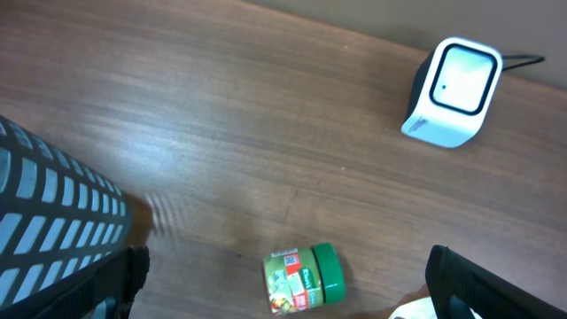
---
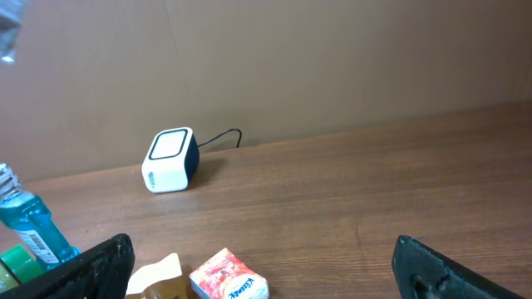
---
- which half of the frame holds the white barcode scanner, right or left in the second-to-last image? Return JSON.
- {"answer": "right"}
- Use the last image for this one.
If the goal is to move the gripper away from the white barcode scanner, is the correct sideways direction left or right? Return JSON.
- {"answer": "right"}
